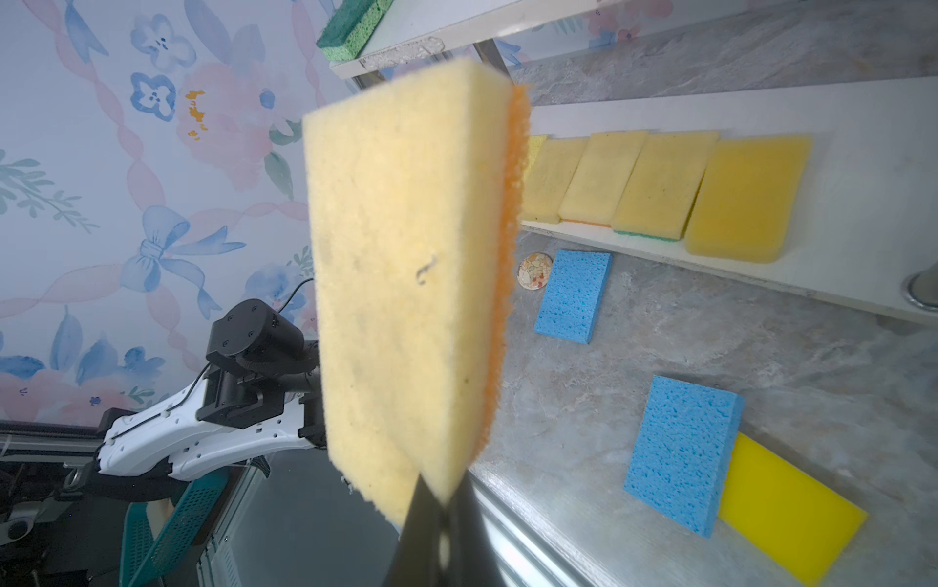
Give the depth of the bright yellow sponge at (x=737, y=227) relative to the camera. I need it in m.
Approximately 0.30 m
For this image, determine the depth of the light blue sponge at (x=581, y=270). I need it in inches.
Approximately 18 in
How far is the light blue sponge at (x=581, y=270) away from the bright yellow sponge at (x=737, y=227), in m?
Approximately 0.18 m
